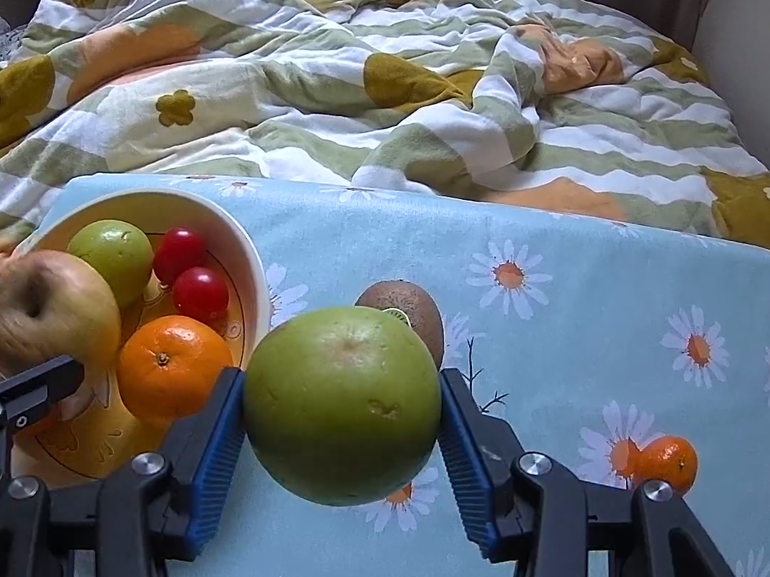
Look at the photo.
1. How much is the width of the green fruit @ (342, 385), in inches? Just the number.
1.9
